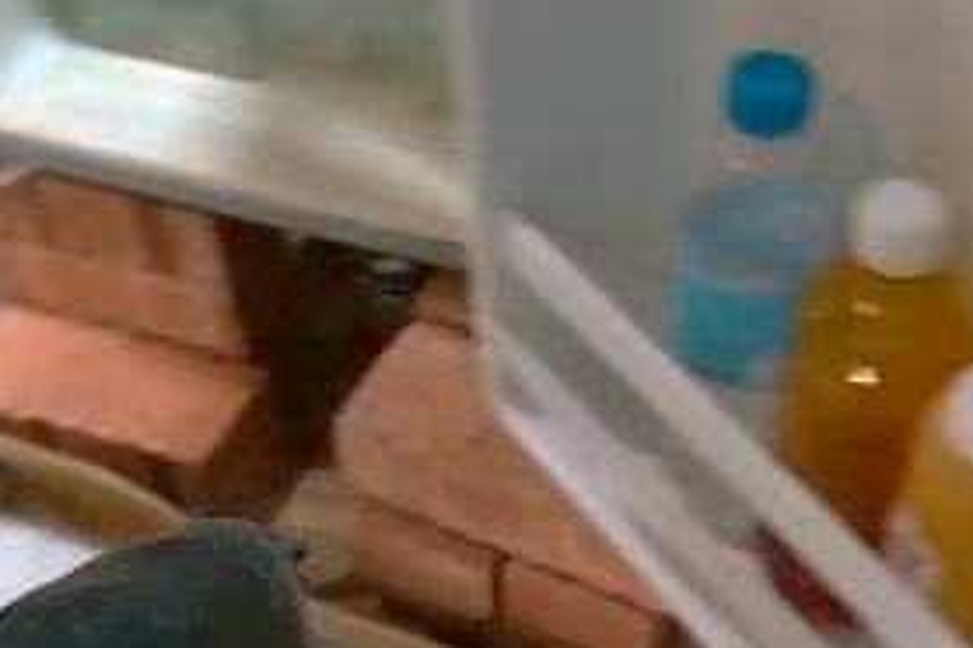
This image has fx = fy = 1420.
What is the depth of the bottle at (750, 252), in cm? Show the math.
Real size ≈ 12.2 cm
Endpoints: (713, 378), (807, 66)
Size in pixels = √((807 − 713)² + (378 − 66)²) = 326 px
Distance = focal length × real size / size in pixels = 1420 × 12.2 / 326 = 53.1 cm
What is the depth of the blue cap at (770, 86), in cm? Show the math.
Real size ≈ 2.8 cm
Endpoints: (770, 50), (770, 138)
Size in pixels = 138 − 50 = 88 px
Distance = focal length × real size / size in pixels = 1420 × 2.8 / 88 = 45.2 cm
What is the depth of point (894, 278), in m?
0.465
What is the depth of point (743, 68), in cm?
46.6
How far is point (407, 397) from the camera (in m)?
0.793
